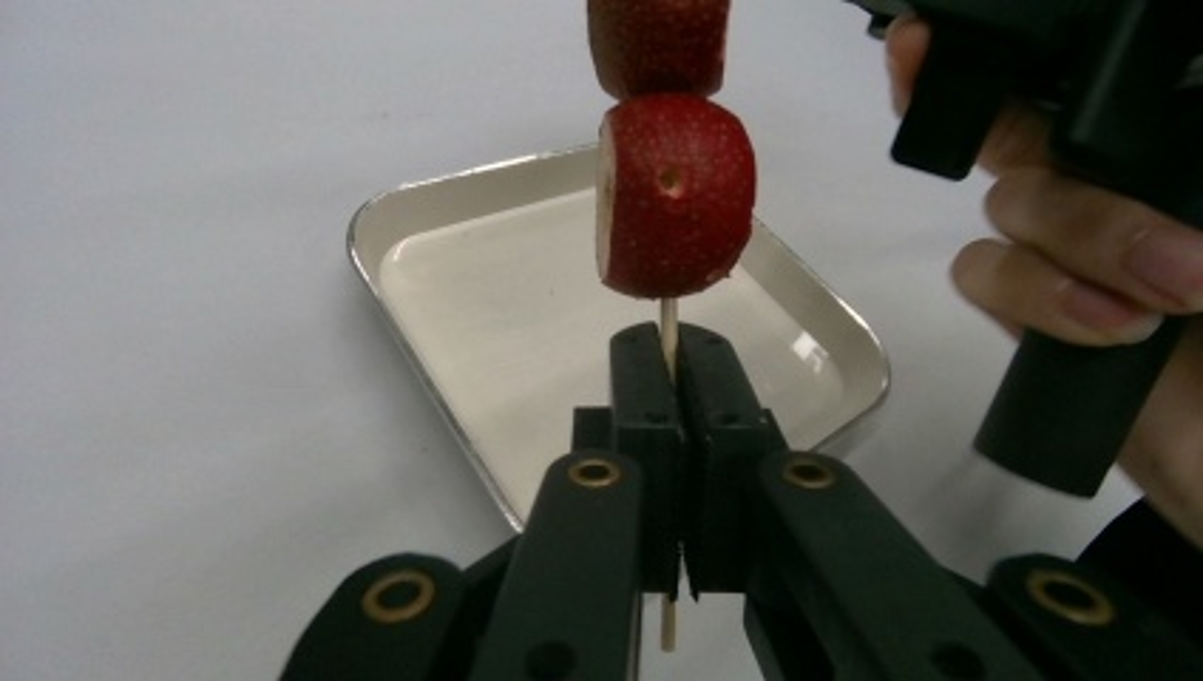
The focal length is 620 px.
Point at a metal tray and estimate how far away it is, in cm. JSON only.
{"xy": [469, 245], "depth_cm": 22.6}
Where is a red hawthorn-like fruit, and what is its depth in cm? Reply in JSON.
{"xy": [673, 148], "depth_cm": 8.2}
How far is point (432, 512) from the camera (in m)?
0.17
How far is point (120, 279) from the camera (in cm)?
18.7
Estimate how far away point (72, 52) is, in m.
0.25
